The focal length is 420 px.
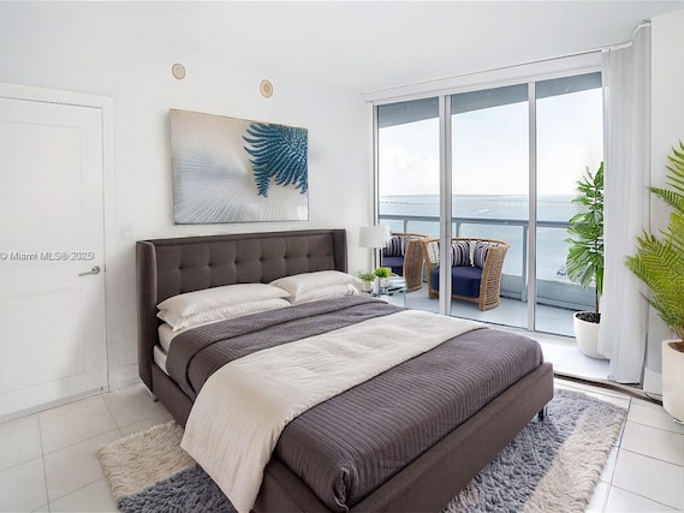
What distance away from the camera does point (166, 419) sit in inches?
108

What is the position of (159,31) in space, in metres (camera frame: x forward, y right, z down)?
(3.05, -1.34, -1.65)

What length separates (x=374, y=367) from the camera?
2118 millimetres

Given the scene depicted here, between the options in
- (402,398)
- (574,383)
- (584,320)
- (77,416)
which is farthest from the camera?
(584,320)

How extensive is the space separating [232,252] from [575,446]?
2.79 metres

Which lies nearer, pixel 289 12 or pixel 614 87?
pixel 289 12

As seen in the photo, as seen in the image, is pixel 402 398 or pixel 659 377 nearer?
pixel 402 398

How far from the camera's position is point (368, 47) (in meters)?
3.49

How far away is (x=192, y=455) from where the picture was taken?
2026 millimetres

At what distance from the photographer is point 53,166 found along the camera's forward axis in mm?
2840

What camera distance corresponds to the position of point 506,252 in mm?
4620

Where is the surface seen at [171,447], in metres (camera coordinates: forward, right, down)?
(2.39, -0.98, 1.10)

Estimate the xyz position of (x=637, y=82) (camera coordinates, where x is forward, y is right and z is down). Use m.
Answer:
(3.20, 2.19, -1.29)

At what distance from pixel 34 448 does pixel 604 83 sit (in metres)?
4.80

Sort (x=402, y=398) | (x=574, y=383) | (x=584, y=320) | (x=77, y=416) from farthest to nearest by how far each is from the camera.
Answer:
(x=584, y=320) > (x=574, y=383) > (x=77, y=416) > (x=402, y=398)

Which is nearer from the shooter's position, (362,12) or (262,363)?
(262,363)

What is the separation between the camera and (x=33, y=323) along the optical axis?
2.80 metres

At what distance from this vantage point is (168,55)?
332cm

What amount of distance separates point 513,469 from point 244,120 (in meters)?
3.33

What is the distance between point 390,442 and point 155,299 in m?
2.15

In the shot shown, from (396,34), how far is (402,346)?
92.6 inches

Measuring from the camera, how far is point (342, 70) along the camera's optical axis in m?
4.06

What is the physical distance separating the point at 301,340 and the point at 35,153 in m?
2.18
